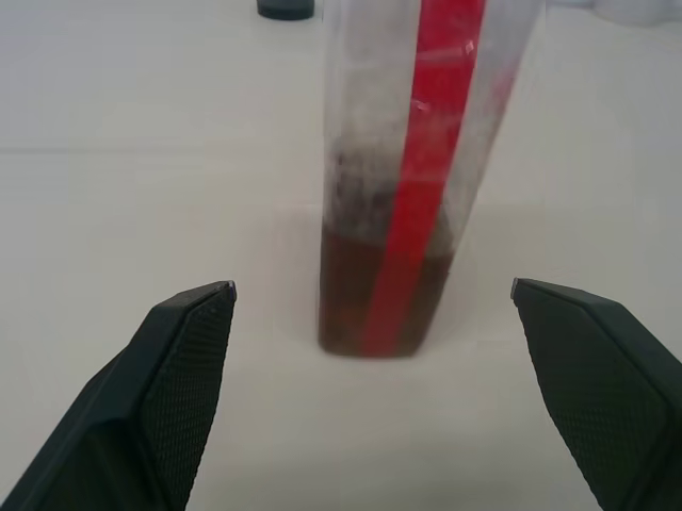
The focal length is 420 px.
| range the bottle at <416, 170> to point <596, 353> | 60 mm |
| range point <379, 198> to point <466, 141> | 27 mm |
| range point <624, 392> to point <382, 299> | 81 mm |
